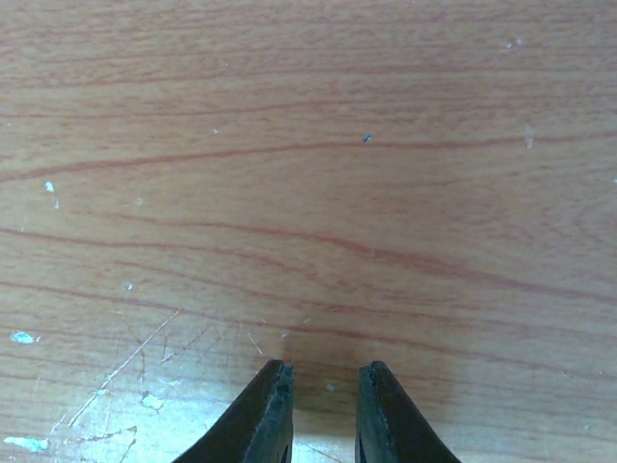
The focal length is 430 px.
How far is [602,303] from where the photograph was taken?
9.0 centimetres

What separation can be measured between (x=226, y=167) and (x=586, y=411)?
0.098m

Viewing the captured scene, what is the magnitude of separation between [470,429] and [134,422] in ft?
0.262

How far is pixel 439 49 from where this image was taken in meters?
0.088

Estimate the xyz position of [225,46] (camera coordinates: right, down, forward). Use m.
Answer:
(-0.018, -0.040, 0.092)

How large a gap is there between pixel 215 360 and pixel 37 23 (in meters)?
0.085

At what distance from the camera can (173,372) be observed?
3.97 inches

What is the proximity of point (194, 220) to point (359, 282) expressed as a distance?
0.039m

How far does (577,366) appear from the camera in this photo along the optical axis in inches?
3.62

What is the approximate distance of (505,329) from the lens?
0.304 ft

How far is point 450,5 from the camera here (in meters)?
0.087

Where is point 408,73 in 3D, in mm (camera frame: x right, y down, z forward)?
(21, -33, 89)

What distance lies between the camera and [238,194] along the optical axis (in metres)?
0.095

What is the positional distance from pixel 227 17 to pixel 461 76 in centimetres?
5.1

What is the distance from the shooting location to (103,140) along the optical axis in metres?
0.097

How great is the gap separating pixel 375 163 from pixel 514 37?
39 millimetres

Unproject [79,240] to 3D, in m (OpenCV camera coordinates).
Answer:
(-0.053, 0.002, 0.100)

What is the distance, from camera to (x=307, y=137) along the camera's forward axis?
92 millimetres
